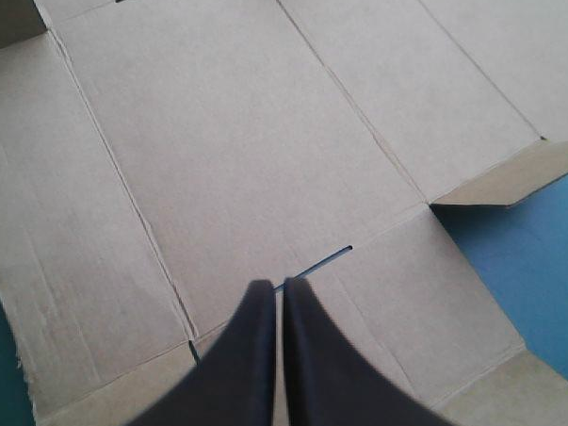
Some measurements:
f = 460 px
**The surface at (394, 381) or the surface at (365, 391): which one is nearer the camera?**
The surface at (365, 391).

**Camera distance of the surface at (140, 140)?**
~341 mm.

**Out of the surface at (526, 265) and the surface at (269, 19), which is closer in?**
The surface at (526, 265).

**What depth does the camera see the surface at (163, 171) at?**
~333 mm.

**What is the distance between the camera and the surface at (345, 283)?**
~308 mm.

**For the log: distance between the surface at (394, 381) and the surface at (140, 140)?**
~237 mm.

